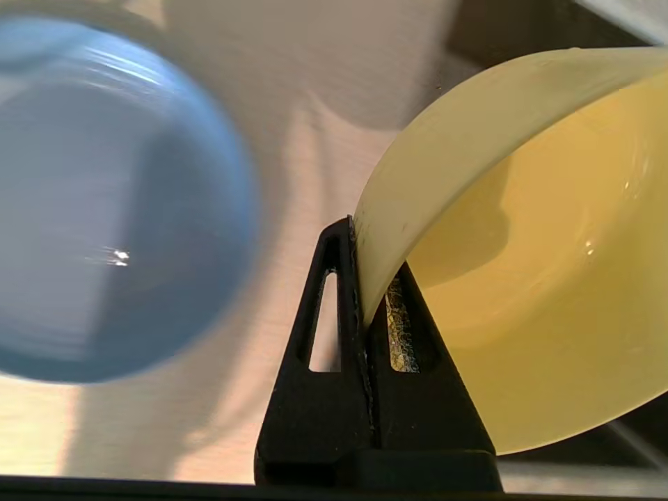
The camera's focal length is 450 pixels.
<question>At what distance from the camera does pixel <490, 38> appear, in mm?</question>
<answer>309</answer>
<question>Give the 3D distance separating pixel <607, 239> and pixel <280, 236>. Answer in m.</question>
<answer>0.197</answer>
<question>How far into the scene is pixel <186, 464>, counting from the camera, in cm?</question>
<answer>33.5</answer>
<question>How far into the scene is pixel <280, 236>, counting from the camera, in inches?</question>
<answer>12.1</answer>
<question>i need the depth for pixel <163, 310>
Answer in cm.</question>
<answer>28.6</answer>
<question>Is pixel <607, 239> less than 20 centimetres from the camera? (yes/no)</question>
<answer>Yes.</answer>
